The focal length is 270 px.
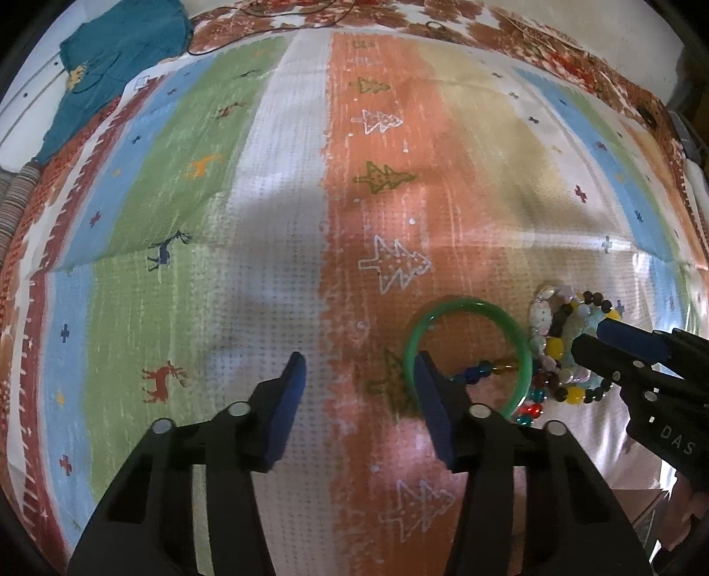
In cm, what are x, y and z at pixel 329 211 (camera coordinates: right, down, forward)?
(-1.8, -4.9, 16.1)

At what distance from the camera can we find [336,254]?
15.2 centimetres

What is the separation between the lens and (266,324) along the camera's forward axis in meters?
0.14

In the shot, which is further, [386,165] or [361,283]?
[386,165]

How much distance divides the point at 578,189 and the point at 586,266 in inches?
3.44

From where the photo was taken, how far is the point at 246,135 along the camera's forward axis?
18.3 centimetres

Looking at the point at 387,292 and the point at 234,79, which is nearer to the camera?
the point at 387,292

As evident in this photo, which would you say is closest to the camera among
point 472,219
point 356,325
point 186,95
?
point 356,325

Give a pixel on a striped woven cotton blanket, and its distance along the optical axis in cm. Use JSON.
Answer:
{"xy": [283, 247], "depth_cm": 15.0}

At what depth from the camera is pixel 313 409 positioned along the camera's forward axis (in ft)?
0.40

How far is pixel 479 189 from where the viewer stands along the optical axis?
0.571ft

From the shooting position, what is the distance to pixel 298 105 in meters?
0.20

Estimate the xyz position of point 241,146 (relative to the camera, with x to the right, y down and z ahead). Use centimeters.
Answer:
(-9.2, -11.5, 17.8)

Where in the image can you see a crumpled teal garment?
(115, 66)

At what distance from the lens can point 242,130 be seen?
18.5 cm

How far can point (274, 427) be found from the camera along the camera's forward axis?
0.07m

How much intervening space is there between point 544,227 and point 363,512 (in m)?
0.22

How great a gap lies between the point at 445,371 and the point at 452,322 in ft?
0.09

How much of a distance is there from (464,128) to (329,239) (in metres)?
0.17
